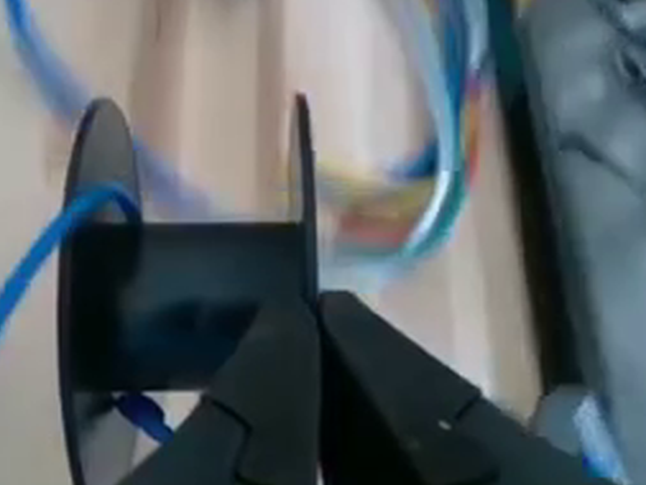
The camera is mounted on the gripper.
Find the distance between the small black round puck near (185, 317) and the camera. 12.4cm
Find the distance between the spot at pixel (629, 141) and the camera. 274.9cm
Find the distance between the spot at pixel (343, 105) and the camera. 31.6cm
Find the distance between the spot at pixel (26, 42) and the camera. 21.9cm
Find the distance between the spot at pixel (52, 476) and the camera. 18.7cm
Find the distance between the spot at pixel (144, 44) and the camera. 25.1cm
